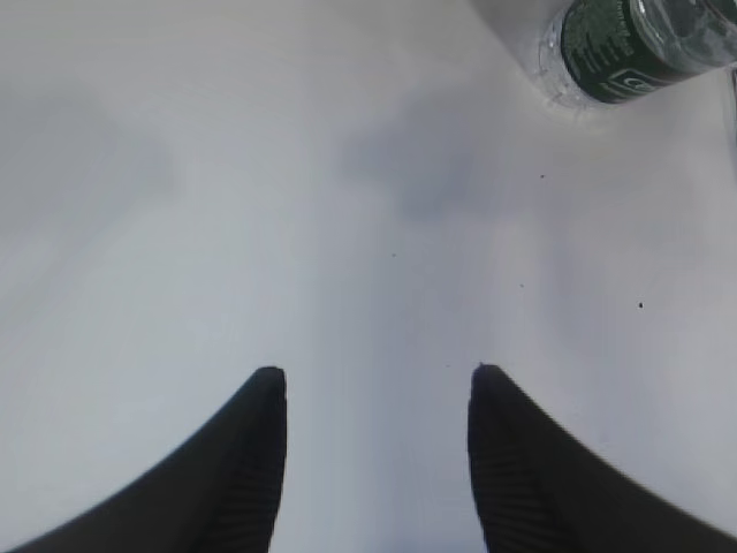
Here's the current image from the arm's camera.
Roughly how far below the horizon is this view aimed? 80 deg
